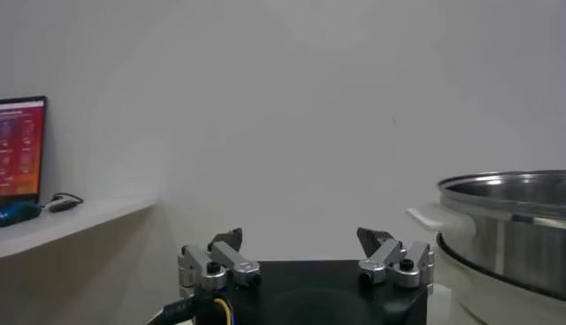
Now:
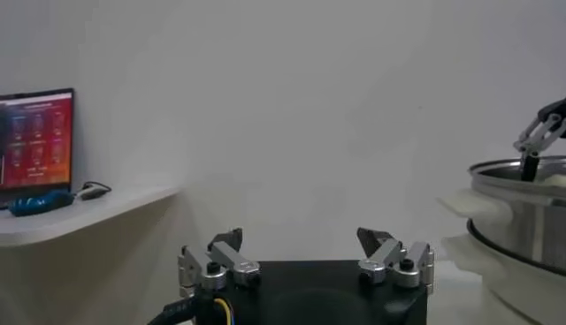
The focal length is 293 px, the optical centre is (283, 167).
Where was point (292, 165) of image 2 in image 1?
[270, 178]
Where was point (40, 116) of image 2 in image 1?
[8, 124]
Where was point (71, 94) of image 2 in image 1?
[43, 103]
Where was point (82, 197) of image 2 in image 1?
[50, 209]
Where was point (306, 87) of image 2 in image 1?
[285, 101]
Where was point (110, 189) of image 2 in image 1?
[82, 201]
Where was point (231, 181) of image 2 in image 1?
[209, 193]
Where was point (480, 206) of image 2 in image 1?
[447, 219]
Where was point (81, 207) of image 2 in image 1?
[50, 220]
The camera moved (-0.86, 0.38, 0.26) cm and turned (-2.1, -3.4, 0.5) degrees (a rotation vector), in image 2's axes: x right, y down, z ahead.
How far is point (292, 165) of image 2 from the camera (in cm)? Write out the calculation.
Same point in image 1: (270, 178)
Lens distortion: small
Without the rotation = (270, 178) rotated by (2.1, 3.4, -0.5) degrees = (287, 167)
Disparity in x = 287 − 292 = -5 px, too small to triangulate
Depth by eye ≈ 63.4 cm
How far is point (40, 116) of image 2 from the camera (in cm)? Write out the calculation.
Same point in image 1: (8, 124)
Lens distortion: small
Without the rotation = (8, 124) rotated by (2.1, 3.4, -0.5) degrees = (37, 118)
Disparity in x = 37 − 40 = -3 px, too small to triangulate
Depth by eye ≈ 68.8 cm
